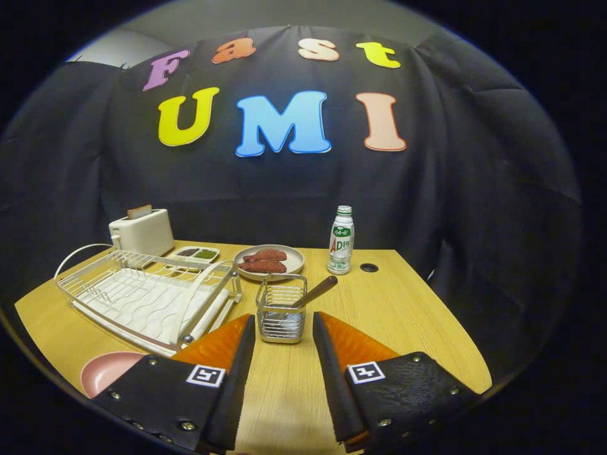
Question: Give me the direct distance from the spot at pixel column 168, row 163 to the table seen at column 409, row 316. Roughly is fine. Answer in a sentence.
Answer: It comes to 98 cm.

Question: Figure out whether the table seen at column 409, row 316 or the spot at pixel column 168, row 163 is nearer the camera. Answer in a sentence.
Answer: Pretty sure it's the table seen at column 409, row 316.

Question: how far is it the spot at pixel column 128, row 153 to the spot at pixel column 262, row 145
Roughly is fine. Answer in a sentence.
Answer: The distance is about 67 cm.

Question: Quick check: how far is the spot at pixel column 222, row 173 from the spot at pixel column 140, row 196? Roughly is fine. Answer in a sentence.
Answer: They're about 43 cm apart.

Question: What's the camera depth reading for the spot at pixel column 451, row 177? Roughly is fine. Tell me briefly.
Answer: 64 cm, roughly.

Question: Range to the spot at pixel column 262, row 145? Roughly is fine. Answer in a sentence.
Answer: It's roughly 67 cm from the lens.

